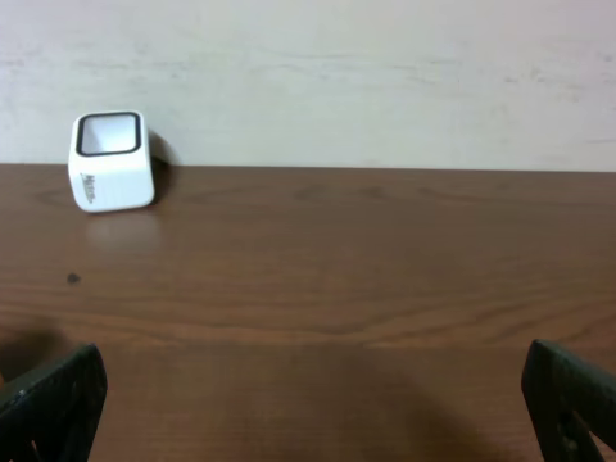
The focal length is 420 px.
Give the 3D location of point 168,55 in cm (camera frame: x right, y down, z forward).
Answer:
(-17.8, -22.4, 52.9)

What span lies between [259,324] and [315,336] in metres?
0.05

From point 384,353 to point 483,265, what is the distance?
16.1 cm

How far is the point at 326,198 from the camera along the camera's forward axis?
0.53 meters

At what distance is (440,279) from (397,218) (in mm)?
115

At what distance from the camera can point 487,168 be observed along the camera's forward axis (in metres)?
0.61

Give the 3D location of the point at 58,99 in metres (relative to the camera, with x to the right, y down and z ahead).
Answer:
(-0.339, -0.179, 0.560)

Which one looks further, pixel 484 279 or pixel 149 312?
pixel 484 279

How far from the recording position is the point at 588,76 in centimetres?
53.9

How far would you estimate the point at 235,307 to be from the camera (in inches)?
13.88

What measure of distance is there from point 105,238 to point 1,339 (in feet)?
0.48

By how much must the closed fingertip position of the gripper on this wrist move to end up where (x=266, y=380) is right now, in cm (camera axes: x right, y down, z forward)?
(-2.9, 6.9, 19.4)

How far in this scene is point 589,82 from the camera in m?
0.54

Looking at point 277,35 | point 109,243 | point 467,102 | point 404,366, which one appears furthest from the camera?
point 467,102

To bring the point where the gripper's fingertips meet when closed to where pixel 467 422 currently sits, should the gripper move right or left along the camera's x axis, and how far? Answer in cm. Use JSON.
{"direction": "right", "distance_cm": 10.1}

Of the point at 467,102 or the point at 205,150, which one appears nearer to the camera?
the point at 467,102

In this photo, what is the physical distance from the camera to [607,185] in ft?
1.87

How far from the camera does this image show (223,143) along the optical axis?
1.943ft

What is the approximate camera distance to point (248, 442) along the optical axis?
25.0 cm

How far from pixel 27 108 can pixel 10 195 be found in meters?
0.13

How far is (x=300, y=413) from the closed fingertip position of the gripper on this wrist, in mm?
191

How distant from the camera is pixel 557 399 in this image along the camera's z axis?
83 mm

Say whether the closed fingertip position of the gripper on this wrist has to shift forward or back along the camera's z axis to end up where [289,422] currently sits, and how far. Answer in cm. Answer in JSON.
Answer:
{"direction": "forward", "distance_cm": 16.6}

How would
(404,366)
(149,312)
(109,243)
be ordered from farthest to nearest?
(109,243) > (149,312) > (404,366)

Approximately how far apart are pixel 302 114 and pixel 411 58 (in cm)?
15.8

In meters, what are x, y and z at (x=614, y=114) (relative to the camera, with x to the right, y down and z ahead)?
(0.420, -0.160, 0.565)

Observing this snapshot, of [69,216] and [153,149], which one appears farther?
[153,149]
